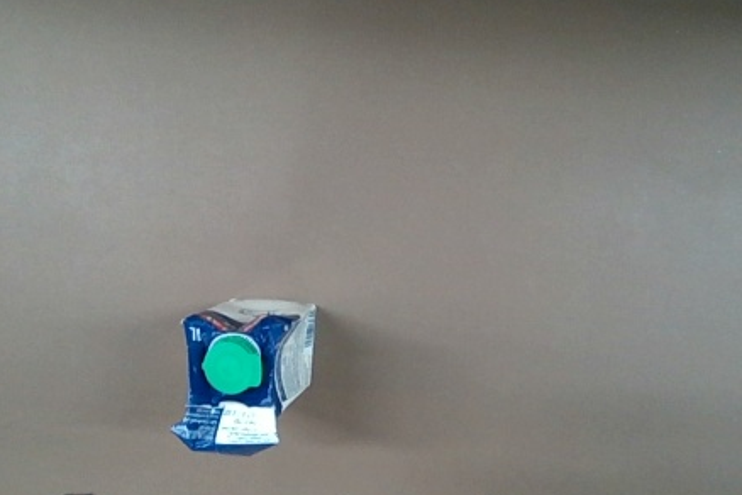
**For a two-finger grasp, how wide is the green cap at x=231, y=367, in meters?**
about 0.034 m

